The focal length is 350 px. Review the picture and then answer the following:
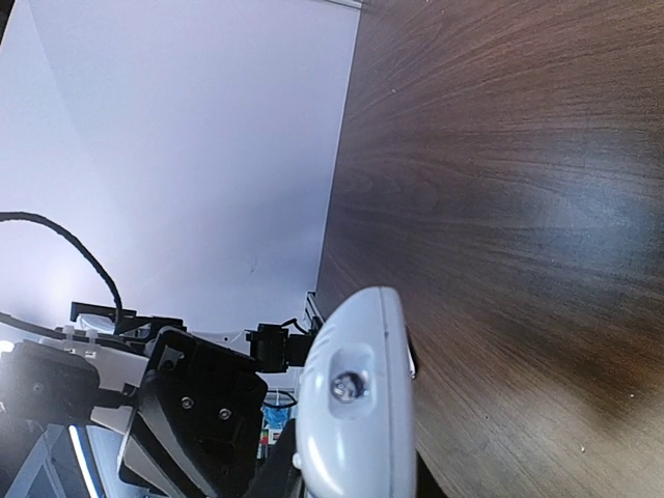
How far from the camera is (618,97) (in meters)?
0.135

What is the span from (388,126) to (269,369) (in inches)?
17.48

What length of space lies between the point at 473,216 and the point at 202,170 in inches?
24.66

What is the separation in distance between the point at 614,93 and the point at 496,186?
0.378 ft

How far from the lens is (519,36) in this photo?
0.696 ft

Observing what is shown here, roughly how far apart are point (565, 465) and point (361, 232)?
1.377ft

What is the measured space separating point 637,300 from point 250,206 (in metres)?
0.729

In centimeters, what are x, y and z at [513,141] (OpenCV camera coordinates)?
(12.7, -7.6, 22.4)

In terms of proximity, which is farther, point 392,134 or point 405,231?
point 392,134

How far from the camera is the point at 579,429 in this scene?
0.462 feet

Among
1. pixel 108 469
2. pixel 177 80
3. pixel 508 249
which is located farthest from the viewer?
pixel 108 469

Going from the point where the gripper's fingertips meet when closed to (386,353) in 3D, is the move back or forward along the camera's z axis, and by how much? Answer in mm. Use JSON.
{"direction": "back", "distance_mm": 35}

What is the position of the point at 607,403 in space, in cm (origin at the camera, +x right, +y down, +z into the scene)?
(13.6, 7.9, 12.9)

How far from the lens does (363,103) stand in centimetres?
58.4

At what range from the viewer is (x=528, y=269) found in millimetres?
202

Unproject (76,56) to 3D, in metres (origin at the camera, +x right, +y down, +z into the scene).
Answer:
(-0.623, -0.454, 0.592)

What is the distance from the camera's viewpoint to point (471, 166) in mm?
274

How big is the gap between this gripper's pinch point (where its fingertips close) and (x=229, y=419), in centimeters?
9.8

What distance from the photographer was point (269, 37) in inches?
27.26

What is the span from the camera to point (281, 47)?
702 mm

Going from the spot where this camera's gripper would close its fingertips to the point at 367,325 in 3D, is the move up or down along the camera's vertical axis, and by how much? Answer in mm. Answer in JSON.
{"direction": "up", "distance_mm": 41}

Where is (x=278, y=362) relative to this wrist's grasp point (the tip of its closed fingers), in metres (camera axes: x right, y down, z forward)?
(-0.106, 0.152, 0.508)

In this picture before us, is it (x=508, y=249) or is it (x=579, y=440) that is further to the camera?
(x=508, y=249)

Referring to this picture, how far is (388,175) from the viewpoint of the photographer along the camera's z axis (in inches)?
17.67

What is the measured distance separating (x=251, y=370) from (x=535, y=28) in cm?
30.1

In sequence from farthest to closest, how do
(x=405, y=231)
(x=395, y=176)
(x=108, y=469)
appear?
(x=108, y=469), (x=395, y=176), (x=405, y=231)

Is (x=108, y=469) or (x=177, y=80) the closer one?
(x=177, y=80)
